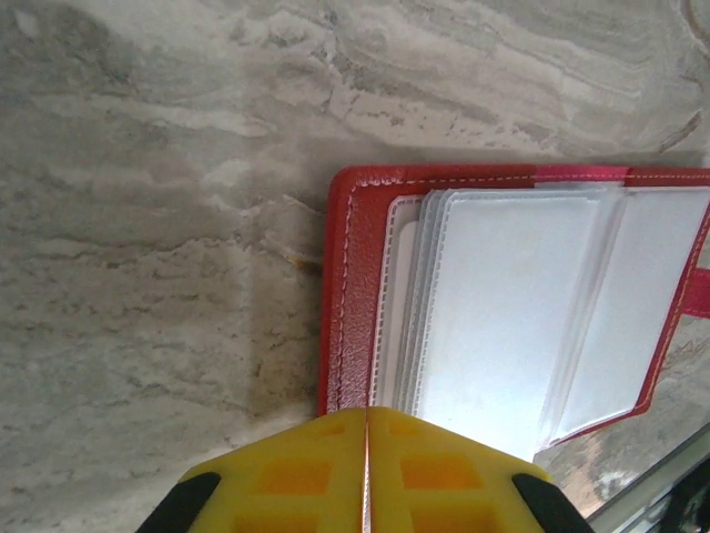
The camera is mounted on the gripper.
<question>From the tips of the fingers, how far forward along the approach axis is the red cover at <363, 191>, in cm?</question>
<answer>approximately 1.1 cm</answer>
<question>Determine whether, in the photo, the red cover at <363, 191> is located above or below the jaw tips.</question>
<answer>above</answer>
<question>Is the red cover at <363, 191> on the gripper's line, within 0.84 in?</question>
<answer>no</answer>
